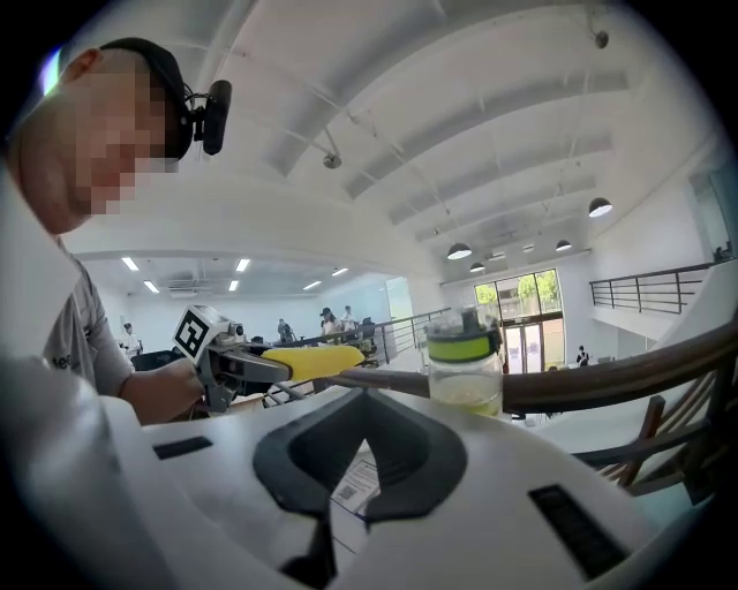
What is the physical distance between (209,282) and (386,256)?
5961 millimetres

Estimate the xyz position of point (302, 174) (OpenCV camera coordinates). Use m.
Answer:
(-1.065, -2.010, 2.346)

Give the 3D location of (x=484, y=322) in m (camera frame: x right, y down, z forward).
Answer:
(0.092, 0.018, 0.124)

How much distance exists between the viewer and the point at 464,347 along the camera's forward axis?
119 mm

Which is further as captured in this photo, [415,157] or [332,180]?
[332,180]

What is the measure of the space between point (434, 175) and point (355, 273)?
3612 millimetres

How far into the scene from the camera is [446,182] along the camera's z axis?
3185 mm

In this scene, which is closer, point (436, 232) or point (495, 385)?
point (495, 385)

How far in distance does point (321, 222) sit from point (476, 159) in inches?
125.61

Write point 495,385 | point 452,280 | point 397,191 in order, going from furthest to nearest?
point 452,280 → point 397,191 → point 495,385

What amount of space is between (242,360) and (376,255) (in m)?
3.701

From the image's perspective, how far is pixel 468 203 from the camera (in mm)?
3681

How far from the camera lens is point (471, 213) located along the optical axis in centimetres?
412.8

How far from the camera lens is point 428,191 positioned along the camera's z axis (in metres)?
3.466

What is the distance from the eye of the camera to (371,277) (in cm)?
558.6

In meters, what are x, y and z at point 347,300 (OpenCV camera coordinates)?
(-0.736, 0.016, 5.911)

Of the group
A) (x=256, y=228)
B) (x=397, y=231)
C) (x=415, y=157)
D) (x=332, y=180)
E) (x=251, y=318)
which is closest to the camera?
(x=256, y=228)

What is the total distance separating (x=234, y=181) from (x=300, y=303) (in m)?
5.350

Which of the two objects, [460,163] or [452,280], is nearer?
[460,163]

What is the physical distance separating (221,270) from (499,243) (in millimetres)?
9401

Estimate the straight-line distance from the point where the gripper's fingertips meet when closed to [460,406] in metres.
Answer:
0.089

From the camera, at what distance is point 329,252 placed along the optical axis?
2.798 m

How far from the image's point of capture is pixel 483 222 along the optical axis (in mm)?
4451

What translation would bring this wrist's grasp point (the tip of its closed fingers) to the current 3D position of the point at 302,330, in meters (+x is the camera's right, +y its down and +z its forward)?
(-2.653, 1.164, 6.571)

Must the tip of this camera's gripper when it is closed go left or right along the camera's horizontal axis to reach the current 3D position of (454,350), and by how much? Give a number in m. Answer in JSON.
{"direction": "right", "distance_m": 0.072}

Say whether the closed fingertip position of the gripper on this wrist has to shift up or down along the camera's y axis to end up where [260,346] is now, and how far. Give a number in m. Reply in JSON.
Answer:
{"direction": "down", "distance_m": 0.027}

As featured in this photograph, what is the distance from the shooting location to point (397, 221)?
14.019 feet
